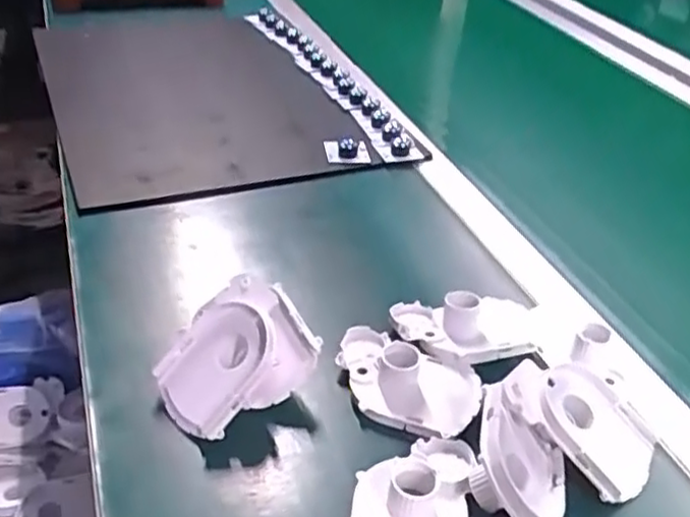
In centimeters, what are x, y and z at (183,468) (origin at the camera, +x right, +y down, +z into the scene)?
(-9.9, 12.9, 43.8)

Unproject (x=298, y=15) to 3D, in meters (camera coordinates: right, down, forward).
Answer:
(-0.063, -0.331, 0.976)

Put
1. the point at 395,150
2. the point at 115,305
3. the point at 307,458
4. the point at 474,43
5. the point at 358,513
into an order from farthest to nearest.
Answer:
1. the point at 474,43
2. the point at 395,150
3. the point at 115,305
4. the point at 307,458
5. the point at 358,513

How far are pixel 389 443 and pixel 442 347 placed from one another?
0.08 metres

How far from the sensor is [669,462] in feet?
1.45

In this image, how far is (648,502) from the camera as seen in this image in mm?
423

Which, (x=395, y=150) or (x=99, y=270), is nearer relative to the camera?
(x=99, y=270)

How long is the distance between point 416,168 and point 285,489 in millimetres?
392

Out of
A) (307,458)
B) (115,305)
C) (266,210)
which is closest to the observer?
(307,458)

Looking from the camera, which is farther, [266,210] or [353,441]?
[266,210]

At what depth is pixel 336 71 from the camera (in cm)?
83.2

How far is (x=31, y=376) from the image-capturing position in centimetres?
78.4

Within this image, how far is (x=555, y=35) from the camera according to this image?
138.1 cm

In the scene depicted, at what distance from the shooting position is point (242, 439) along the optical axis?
0.45 metres

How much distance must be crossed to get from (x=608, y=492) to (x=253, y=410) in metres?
0.22

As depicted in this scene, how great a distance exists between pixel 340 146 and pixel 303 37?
0.28 meters

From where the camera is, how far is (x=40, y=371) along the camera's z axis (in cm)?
78.0

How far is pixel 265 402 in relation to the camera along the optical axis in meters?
0.46

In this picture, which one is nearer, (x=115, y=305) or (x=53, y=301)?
(x=115, y=305)

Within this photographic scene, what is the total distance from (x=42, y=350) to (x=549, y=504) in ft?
1.82

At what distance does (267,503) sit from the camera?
414 mm

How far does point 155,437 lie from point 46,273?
794 millimetres

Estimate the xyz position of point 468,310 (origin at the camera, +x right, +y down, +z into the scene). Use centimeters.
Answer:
(8.7, 3.7, 50.5)
